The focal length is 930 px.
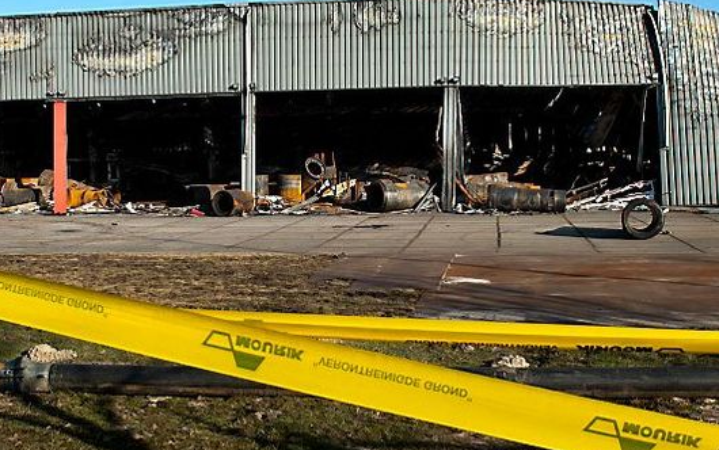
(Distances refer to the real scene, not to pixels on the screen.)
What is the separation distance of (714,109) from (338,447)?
80.4 ft

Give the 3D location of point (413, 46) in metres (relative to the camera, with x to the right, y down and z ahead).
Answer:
(1.52, -5.11, 27.03)

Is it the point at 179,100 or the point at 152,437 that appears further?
the point at 179,100

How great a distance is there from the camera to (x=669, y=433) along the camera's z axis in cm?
232

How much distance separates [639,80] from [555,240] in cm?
1266

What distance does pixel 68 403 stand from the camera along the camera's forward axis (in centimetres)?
447

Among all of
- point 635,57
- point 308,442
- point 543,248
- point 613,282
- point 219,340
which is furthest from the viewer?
point 635,57

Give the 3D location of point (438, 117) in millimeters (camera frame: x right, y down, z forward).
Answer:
(2556, -3484, 30458)

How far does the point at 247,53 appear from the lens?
1087 inches

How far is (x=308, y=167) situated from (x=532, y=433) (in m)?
27.6

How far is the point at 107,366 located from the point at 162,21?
2498cm

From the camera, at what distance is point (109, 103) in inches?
1227

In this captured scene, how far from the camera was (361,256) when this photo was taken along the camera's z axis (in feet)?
41.8

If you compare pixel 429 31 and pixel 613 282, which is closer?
pixel 613 282

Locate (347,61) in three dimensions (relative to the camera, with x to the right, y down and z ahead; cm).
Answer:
(-35, -476, 2734)

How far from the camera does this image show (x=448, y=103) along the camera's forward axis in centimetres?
2684

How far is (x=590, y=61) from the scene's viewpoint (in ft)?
87.3

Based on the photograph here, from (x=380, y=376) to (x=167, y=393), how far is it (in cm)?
253

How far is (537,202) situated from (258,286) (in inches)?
632

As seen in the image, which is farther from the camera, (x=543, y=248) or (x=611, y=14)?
(x=611, y=14)

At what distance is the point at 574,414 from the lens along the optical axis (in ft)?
7.59

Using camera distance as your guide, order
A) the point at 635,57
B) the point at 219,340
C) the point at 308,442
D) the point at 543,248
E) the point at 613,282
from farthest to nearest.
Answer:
the point at 635,57
the point at 543,248
the point at 613,282
the point at 308,442
the point at 219,340

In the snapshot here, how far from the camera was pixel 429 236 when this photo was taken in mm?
16751
